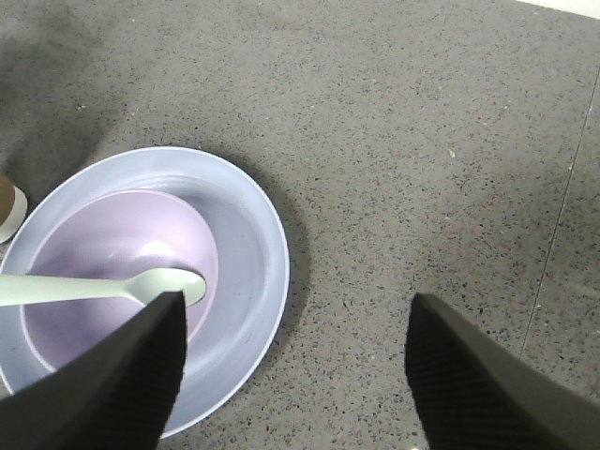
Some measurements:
Query: If I tell the robot to shift its gripper leftward in the camera frame, will that help it reach the mint-green spoon at column 20, row 290?
Result: Yes.
Query: Which is nearer to bumping into the bottom border of the picture: the cup at column 13, row 202 or the mint-green spoon at column 20, row 290?
Result: The mint-green spoon.
Query: If the picture loses rows of pixels from its top, does the cup at column 13, row 202 outlast the mint-green spoon at column 20, row 290?
Result: No.
